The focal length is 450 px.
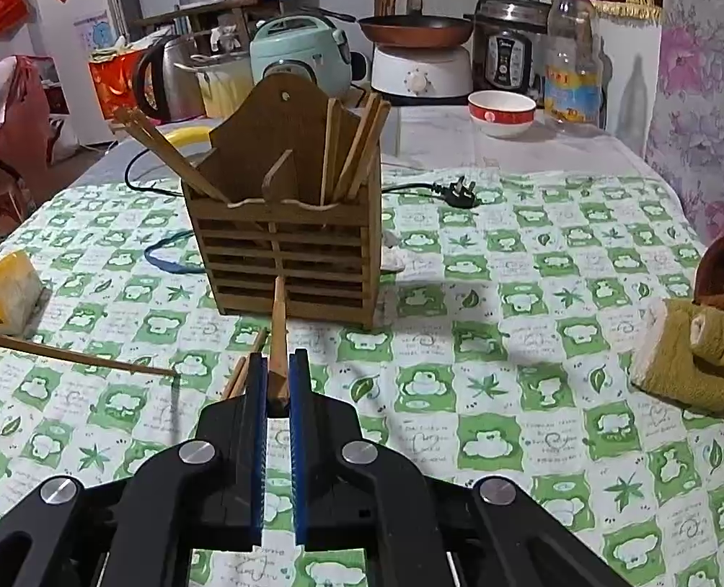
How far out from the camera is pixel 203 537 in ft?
0.214

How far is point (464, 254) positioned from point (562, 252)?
0.353 ft

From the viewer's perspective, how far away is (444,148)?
663mm

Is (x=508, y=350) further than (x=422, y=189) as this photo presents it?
No

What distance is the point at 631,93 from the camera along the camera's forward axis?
71.5 cm

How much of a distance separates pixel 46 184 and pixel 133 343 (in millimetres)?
2065

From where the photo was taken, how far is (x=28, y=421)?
0.281m

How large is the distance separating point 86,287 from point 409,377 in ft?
1.151

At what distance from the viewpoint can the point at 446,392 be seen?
1.028 feet

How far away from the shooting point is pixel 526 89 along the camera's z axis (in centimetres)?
79.2

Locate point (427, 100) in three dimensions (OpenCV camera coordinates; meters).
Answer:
(0.141, -0.376, 0.816)

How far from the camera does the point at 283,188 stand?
1.067 feet

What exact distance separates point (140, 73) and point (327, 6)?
1579mm

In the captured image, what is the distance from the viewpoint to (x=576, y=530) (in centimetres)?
22.2

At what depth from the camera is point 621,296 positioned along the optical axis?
1.220 feet

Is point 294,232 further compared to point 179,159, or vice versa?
point 294,232

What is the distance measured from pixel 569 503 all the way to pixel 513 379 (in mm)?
107

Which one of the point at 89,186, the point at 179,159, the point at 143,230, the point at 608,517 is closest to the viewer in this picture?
the point at 608,517

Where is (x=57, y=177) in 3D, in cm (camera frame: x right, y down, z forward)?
(-167.3, -63.0, 197.6)

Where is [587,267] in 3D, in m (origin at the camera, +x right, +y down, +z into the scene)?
(0.228, -0.021, 0.405)

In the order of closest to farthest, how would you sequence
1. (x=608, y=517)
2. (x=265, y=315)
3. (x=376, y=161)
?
(x=608, y=517) < (x=376, y=161) < (x=265, y=315)

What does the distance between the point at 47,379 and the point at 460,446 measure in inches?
13.53
